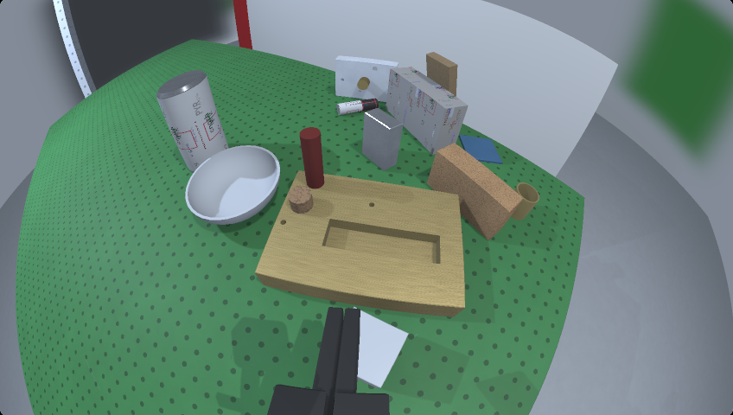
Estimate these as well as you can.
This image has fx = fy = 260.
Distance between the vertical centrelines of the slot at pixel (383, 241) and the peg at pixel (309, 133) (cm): 9.3
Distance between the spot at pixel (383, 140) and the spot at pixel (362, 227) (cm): 10.8
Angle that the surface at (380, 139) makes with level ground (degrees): 90
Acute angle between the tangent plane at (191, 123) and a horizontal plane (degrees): 90
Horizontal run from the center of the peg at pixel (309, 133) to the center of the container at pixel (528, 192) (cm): 23.8
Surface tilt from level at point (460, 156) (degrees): 0
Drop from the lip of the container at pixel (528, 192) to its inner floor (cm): 2.6
